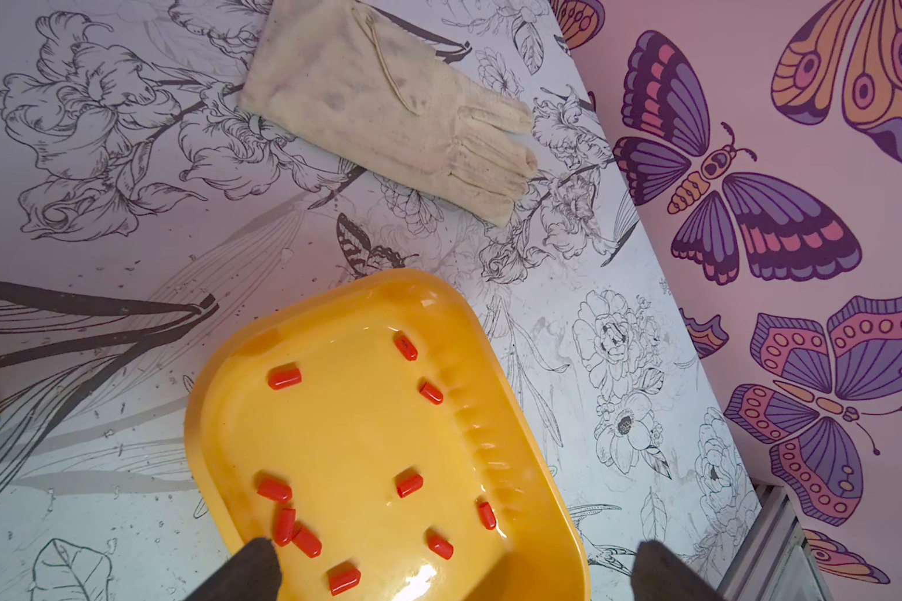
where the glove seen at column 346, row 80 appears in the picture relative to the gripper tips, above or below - above
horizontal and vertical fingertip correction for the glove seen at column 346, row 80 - 87 mm to the left / 121 mm up
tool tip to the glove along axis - 298 mm
